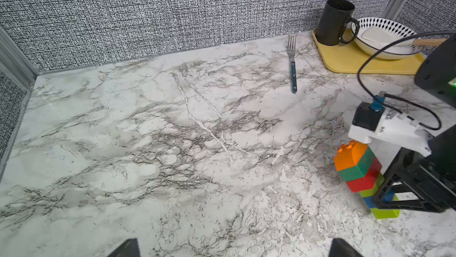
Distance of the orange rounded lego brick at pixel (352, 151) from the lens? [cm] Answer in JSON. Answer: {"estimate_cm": 28.2}
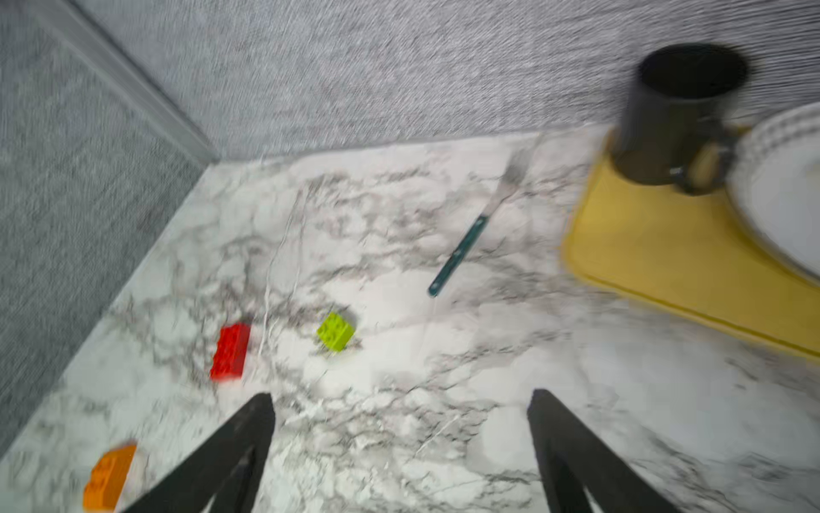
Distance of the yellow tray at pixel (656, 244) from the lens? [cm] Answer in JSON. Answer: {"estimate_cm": 28.3}
